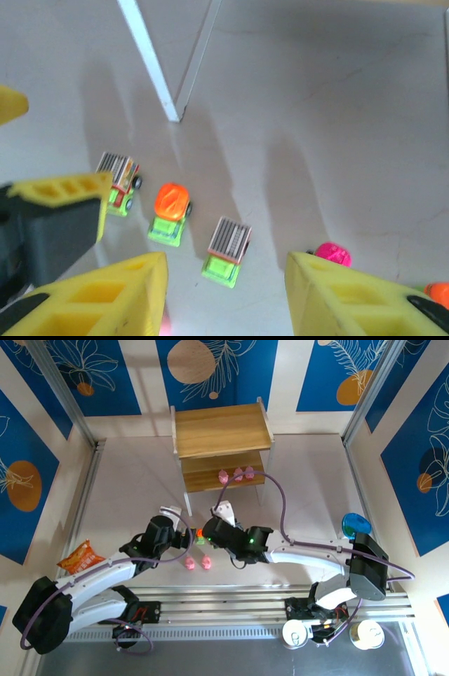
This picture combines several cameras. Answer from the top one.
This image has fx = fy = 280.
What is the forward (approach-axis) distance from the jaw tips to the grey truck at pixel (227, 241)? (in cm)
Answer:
9.4
